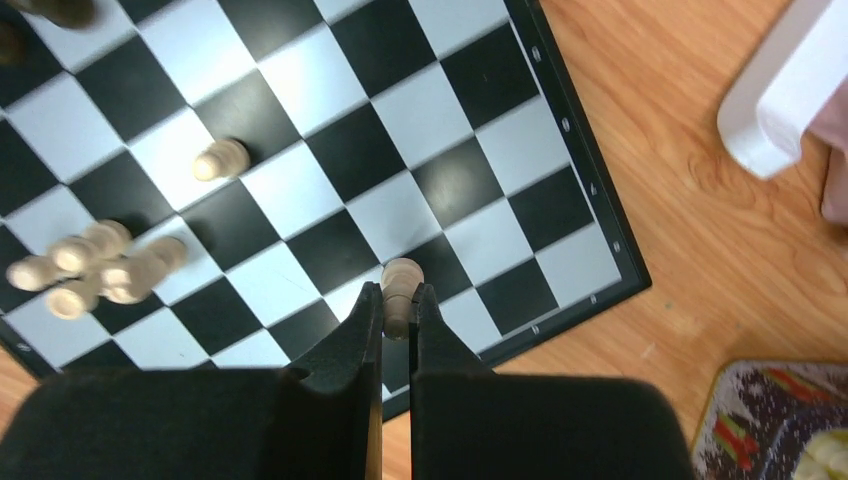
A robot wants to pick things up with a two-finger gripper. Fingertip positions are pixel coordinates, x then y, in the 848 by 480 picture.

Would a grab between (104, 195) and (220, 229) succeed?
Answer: No

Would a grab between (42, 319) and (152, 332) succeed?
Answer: No

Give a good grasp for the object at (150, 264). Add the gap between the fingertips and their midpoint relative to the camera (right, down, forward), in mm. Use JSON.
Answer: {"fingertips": [[121, 196], [199, 313]], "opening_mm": 57, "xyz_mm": [-107, 8, 177]}

